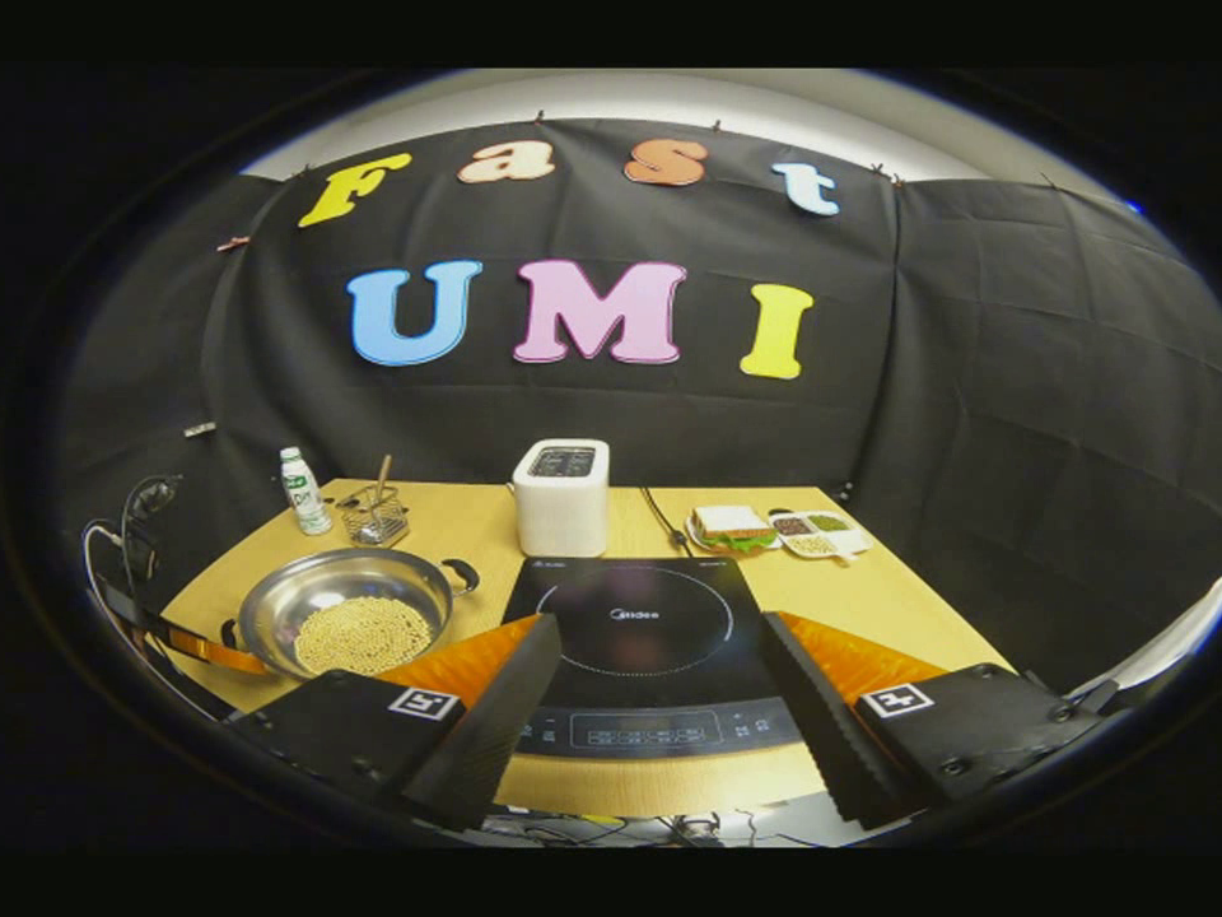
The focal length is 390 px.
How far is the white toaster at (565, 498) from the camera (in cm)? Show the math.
Actual span ≈ 12.6 cm
Edge pixels: (514, 498), (609, 498)
Apparent span = 609 - 514 = 95 px
Distance = focal length × actual span / apparent span = 390 × 12.6 / 95 = 51.7 cm
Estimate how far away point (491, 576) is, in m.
0.508
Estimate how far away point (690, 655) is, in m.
0.336
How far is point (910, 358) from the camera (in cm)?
86.2
